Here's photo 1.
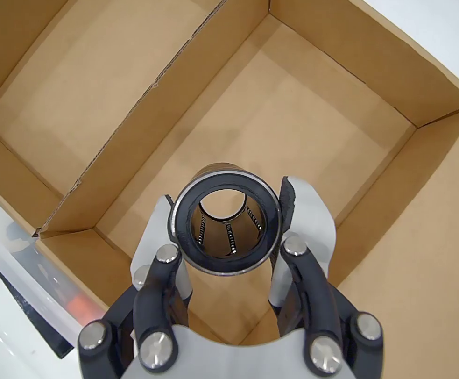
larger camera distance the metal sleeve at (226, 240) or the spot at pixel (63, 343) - The spot at pixel (63, 343).
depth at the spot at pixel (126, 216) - 10 inches.
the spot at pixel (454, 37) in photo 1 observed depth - 9 inches.
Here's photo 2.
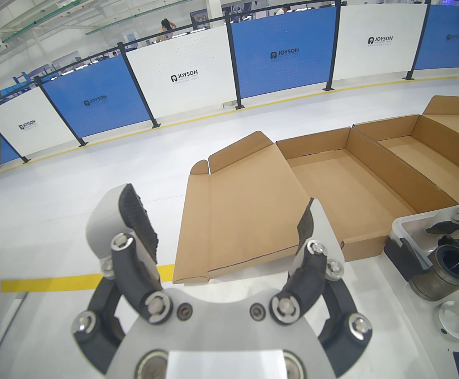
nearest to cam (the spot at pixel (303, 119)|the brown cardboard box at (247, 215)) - The brown cardboard box at (247, 215).
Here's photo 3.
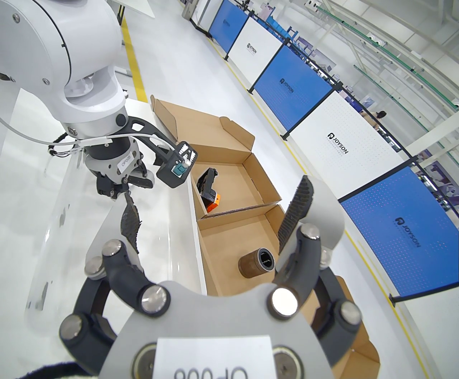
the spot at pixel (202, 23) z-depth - 163 inches.
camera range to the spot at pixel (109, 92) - 8 inches.
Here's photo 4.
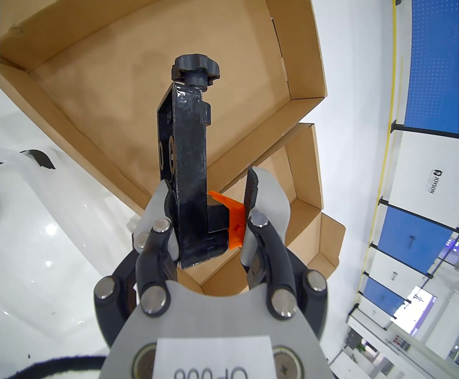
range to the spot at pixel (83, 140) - 7 inches.
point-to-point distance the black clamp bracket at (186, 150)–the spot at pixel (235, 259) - 13 inches.
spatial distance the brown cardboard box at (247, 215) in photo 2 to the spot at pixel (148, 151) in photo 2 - 83 inches.
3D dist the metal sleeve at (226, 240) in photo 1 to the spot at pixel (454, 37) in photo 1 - 14 inches.
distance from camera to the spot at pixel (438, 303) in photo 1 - 6 inches.
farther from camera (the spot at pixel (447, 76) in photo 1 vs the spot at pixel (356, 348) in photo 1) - The spot at pixel (447, 76) in photo 1.
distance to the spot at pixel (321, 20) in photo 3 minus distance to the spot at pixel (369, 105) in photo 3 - 27 inches.
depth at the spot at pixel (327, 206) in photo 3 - 3 inches.
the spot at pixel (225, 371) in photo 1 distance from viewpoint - 2 inches.
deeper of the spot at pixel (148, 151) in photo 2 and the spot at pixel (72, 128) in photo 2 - The spot at pixel (72, 128) in photo 2.
